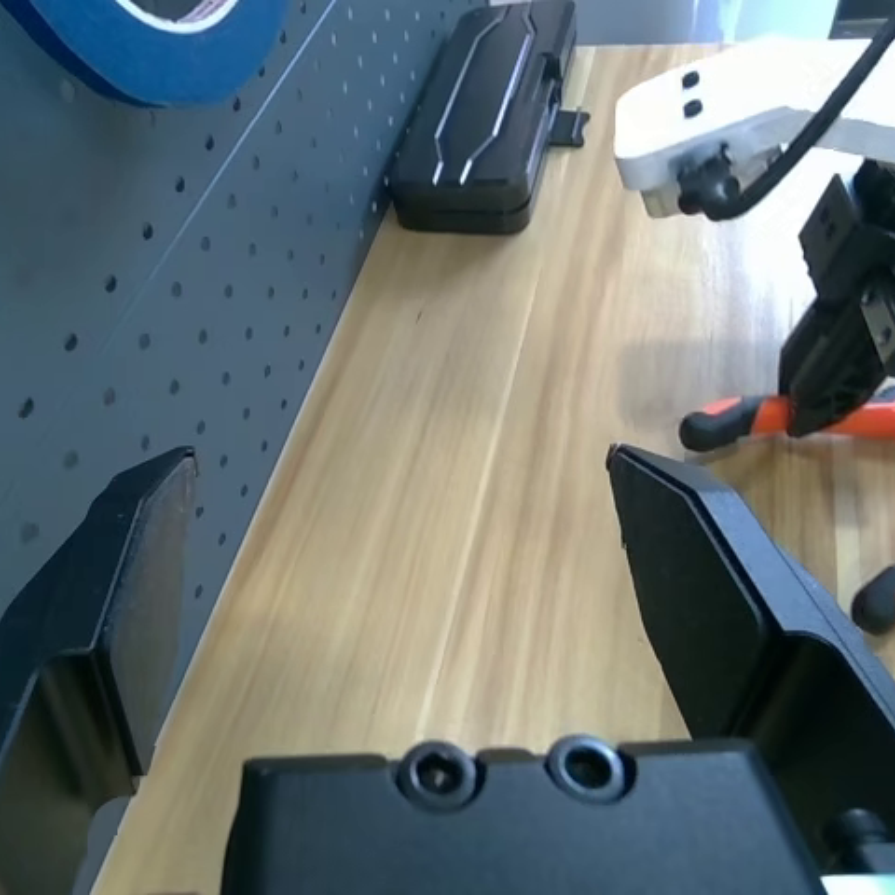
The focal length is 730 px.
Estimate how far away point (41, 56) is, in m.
0.18
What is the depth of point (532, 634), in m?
0.29
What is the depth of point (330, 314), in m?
0.39
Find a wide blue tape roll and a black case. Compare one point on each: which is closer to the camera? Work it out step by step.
Wide blue tape roll: at (135, 56), depth ≈ 17.9 cm
Black case: at (487, 120), depth ≈ 43.2 cm
Compare the depths: 17.9 < 43.2
Closer to the camera: wide blue tape roll
